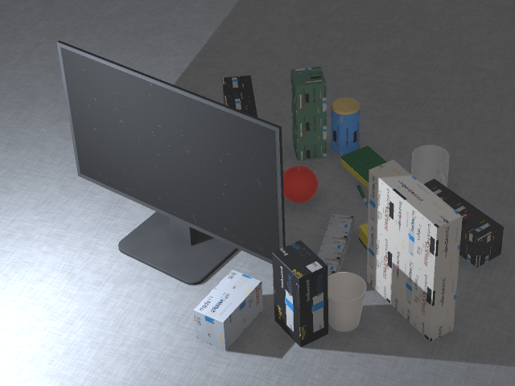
The distance between the lens and the mug located at x=430, y=164 is two hundred seventy-seven centimetres.
The photo places pixel x=290, y=165 at a depth of two hundred eighty-five centimetres.
The distance from the camera to the cup located at x=345, y=300 is two hundred forty-five centimetres.
Of the box located at x=413, y=248 and pixel x=286, y=162, the lower depth value goes to the box located at x=413, y=248.
Of pixel x=493, y=96 and pixel x=440, y=304, the one in front from the camera's view is pixel x=440, y=304.
